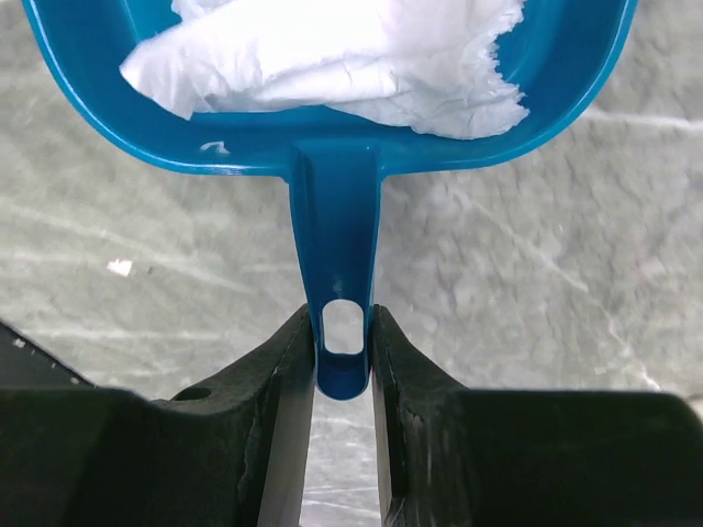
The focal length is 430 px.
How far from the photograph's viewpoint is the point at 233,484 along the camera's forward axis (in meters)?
0.059

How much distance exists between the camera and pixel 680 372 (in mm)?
264

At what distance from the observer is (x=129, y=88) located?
0.318 feet

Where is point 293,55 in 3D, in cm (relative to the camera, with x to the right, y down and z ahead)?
(-1.5, -4.8, 10.0)

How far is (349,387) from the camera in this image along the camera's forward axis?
13.8 centimetres

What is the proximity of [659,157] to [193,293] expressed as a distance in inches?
7.59

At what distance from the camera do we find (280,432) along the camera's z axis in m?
0.081

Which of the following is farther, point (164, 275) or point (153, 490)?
point (164, 275)

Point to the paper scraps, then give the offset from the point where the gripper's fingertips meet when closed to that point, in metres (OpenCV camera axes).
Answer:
(330, 55), offset (-0.002, -0.067, -0.049)

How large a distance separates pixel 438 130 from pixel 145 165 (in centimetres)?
10.1

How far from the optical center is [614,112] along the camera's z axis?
14.1 cm

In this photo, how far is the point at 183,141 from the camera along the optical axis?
9.8cm

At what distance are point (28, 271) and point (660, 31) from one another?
24.2cm

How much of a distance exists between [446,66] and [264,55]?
4.3 cm

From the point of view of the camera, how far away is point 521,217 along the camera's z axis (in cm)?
17.1

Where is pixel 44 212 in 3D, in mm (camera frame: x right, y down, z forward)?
(-116, -18, 157)

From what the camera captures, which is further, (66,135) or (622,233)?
(622,233)

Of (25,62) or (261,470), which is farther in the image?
(25,62)

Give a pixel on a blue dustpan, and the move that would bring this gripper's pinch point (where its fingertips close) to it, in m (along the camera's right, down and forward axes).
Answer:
(335, 165), offset (0.000, -0.040, -0.051)
